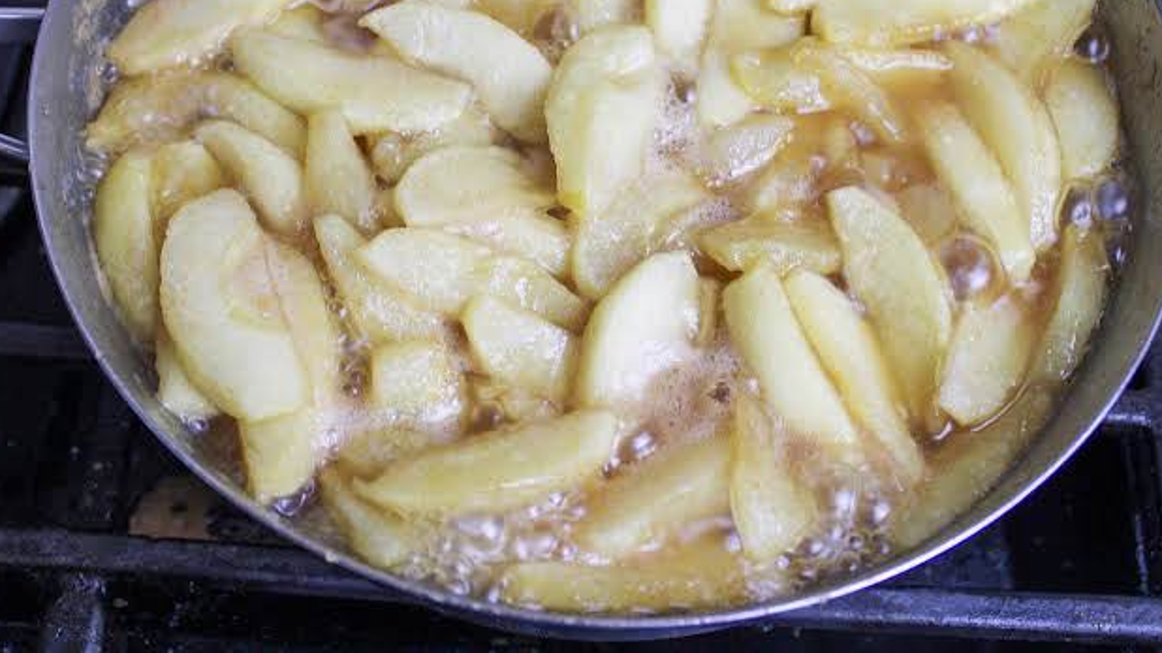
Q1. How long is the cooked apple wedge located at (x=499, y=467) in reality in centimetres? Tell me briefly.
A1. About 6.0 centimeters, I think.

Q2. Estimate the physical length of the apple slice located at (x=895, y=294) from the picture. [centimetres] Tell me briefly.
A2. Maybe 6.3 centimeters.

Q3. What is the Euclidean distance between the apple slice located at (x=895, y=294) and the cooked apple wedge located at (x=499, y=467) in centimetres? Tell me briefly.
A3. Approximately 11.0 centimeters.

